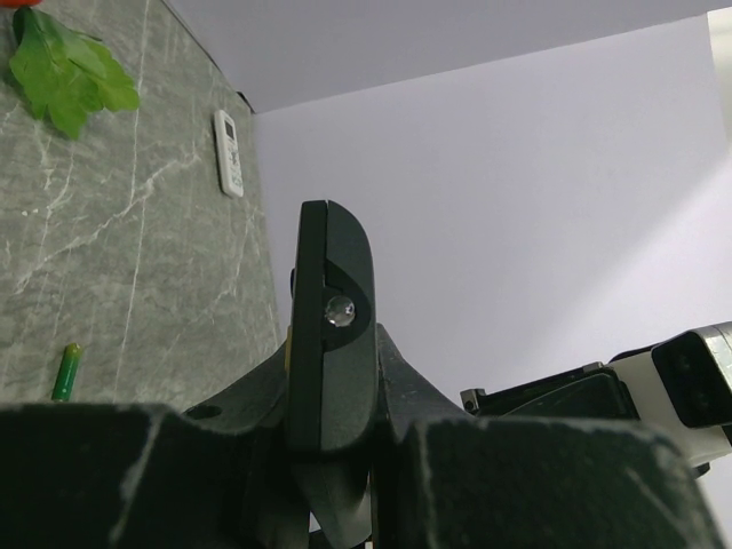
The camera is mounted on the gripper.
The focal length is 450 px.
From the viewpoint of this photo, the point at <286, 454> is 6.9 centimeters away.
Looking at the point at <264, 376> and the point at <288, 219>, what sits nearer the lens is the point at <264, 376>.
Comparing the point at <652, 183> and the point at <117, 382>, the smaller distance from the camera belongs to the point at <117, 382>.
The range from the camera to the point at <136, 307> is 43.4 centimeters.
